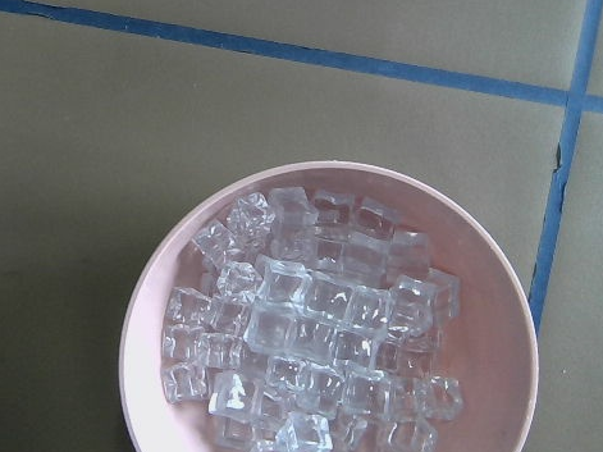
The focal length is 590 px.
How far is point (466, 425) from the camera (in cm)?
31.9
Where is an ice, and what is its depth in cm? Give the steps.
Position in the image: (411, 438)
Endpoints: (387, 440), (437, 440)
Span in pixels = 437 − 387 = 50 px
Real span ≈ 2.7 cm
Distance from the camera = focal length × real span ÷ span in pixels = 590 × 2.7 ÷ 50 = 31.9 cm
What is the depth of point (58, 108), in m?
0.383
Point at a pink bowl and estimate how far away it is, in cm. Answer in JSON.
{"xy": [492, 352], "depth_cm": 31.2}
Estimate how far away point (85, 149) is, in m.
0.383
